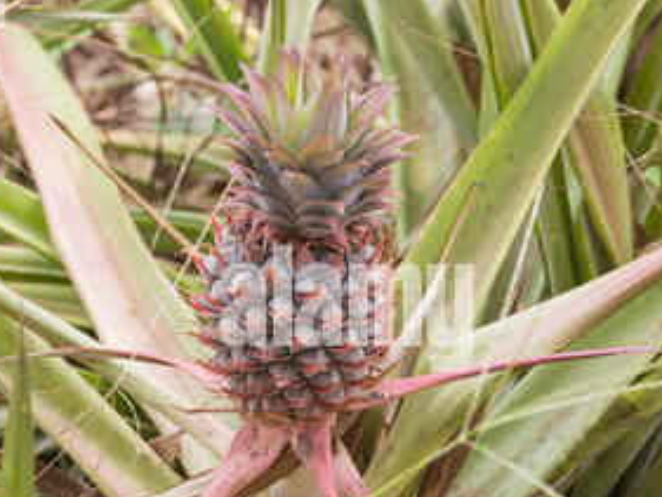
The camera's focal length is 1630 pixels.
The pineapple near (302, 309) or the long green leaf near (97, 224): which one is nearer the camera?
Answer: The pineapple.
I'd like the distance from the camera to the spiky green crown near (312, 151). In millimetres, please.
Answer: It's 792 millimetres away.
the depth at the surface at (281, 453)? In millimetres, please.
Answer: The depth is 848 millimetres.
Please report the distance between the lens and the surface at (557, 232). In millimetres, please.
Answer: About 1068 millimetres.
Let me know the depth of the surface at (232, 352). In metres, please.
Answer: That's 0.826 metres.
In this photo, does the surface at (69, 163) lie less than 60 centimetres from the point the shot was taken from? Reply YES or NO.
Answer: NO.
